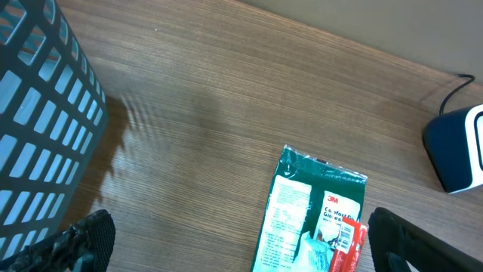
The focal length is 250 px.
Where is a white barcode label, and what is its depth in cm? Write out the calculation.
Pixel: (346, 233)
Edge pixels: (342, 251), (347, 224)
Apparent size = sqrt((347 - 342)**2 + (251 - 224)**2) = 27 px
True size ~ 3.5 cm
Depth = focal length * true size / apparent size = 250 * 3.5 / 27 = 32.4 cm
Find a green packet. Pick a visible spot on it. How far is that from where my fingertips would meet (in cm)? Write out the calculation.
Where the fingertips would meet: at (239, 223), depth ~ 9.5 cm
Green packet: at (315, 193), depth ~ 34.2 cm
Forward = object depth - fingertip depth = 34.2 - 9.5 = 24.7 cm
Right of the fingertips ~ 10.4 cm
Down from the fingertips ~ 4.6 cm
Total distance = sqrt(forward**2 + right**2 + down**2) = sqrt(24.7**2 + 10.4**2 + 4.6**2) = 27.2 cm
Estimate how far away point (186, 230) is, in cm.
31.7
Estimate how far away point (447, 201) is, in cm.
38.2
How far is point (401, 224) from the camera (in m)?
0.075
